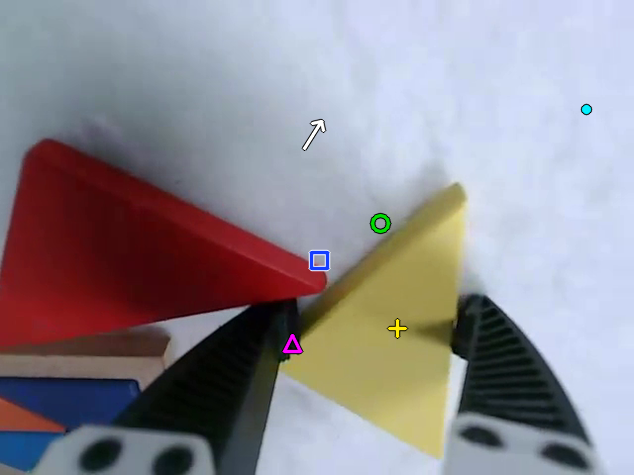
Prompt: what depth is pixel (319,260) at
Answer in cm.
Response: Depth: 11.1 cm.

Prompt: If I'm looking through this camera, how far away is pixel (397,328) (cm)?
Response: Depth: 11.4 cm.

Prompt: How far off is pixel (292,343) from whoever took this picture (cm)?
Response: 11.5 cm, roughly.

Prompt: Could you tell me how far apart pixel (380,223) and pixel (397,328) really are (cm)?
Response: The distance is about 2.9 cm.

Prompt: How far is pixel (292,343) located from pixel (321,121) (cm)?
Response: 5.7 cm or so.

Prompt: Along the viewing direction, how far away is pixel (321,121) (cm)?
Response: Somewhere near 9.0 cm.

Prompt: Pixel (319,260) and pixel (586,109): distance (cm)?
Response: Straight line: 6.5 cm.

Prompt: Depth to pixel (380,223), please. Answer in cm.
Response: Roughly 10.3 cm from the viewpoint.

